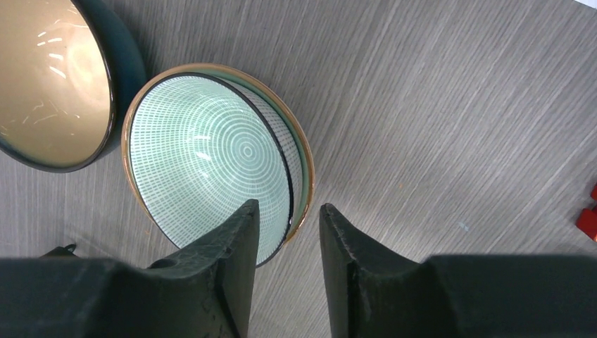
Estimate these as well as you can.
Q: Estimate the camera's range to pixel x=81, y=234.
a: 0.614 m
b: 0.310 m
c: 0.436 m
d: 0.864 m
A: b
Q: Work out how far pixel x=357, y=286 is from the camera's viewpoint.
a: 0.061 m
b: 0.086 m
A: a
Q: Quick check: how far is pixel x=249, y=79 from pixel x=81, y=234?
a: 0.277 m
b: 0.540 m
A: a
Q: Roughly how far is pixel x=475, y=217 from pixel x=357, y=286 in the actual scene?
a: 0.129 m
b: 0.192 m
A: b
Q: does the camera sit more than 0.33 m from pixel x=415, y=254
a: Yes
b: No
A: b
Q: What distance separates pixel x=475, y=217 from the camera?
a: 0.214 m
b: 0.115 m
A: a
